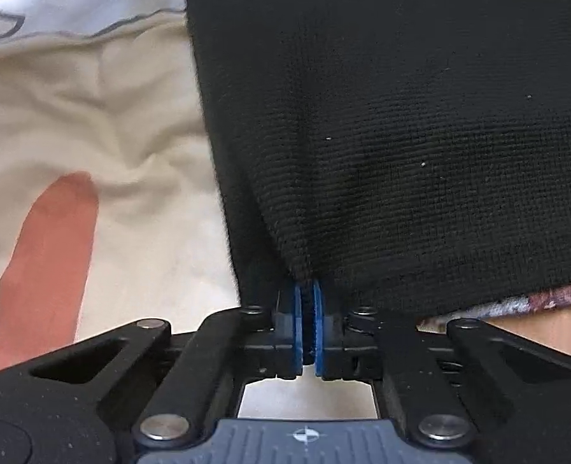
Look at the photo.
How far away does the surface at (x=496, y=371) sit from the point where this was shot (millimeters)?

72 millimeters

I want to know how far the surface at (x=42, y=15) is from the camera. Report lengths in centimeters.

20.9 centimeters

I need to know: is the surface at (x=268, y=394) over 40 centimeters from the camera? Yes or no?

no

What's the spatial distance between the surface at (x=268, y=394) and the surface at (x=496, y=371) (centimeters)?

11.7 centimeters

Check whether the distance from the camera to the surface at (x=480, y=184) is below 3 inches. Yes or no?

no

